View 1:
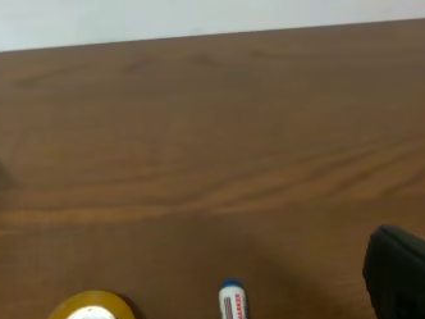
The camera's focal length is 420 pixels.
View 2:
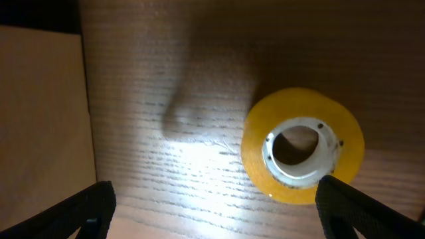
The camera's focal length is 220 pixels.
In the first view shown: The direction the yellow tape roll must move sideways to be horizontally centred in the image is right.
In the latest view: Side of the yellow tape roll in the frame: right.
